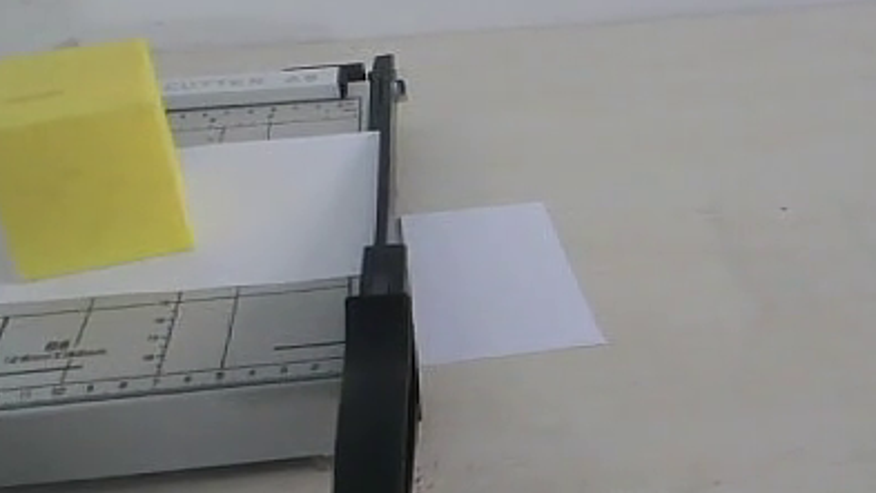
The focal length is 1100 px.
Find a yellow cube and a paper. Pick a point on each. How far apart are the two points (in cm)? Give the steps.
Yellow cube: at (72, 143), depth: about 37.9 cm
Paper: at (498, 291), depth: about 45.3 cm
Offset in the image plane: about 15.0 cm
Depth offset = 45.3 - 37.9 = 7.4 cm
Distance = sqrt(offset in the image plane^2 + depth offset^2) = sqrt(15.0^2 + 7.4^2) = 16.7 cm
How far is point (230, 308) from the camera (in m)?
0.39
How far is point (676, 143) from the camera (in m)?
0.55
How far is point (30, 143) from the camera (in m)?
0.38
